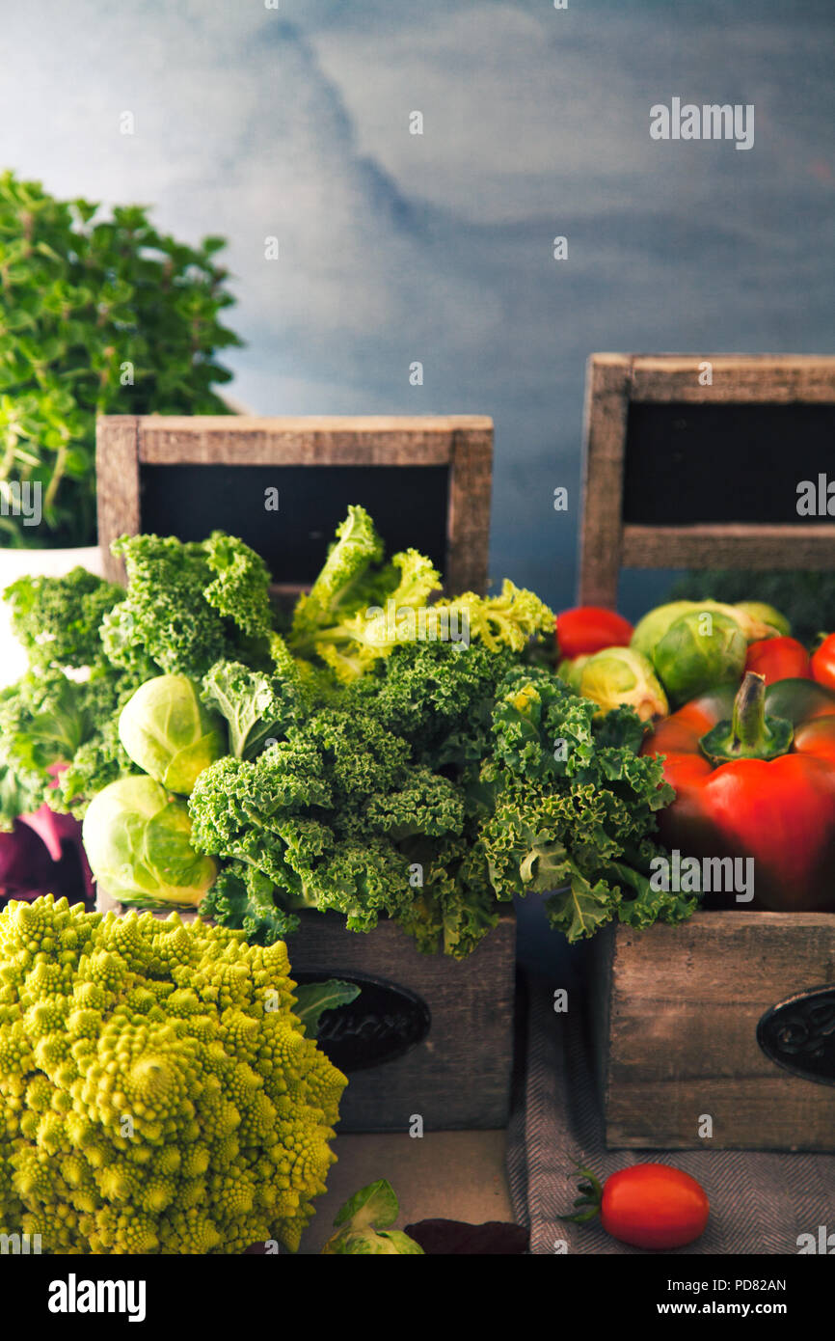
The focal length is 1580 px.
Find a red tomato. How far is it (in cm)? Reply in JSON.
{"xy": [655, 1207], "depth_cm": 53.1}
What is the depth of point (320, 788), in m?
0.544
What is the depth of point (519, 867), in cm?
54.8
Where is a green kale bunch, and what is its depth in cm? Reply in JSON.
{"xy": [574, 808], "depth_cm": 55.4}
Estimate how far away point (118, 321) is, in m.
0.716
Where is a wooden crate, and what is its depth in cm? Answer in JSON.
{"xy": [430, 996], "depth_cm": 57.8}
